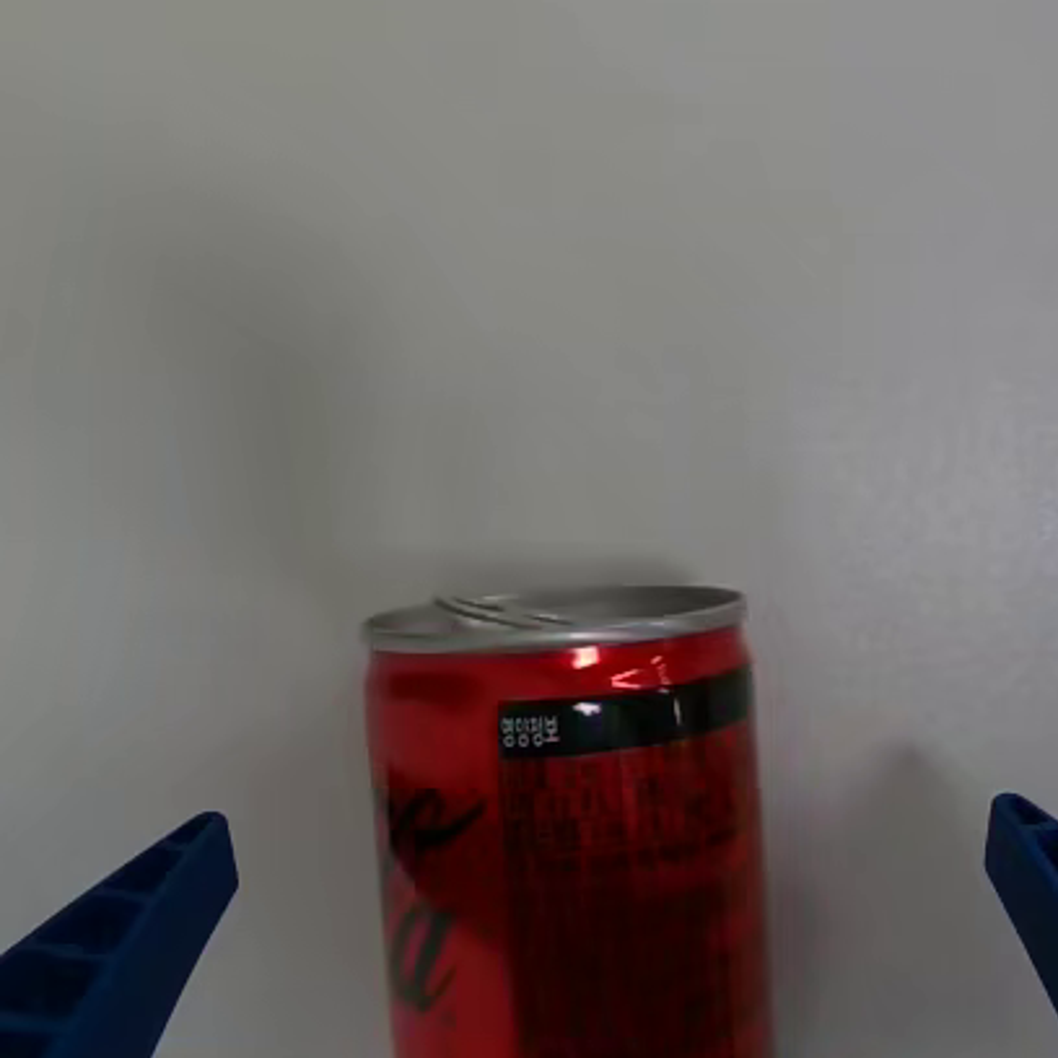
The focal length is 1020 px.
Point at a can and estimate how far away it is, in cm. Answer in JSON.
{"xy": [574, 981], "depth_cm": 11.7}
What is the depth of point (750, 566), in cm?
16.1
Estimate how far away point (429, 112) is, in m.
0.16
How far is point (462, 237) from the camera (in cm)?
16.4
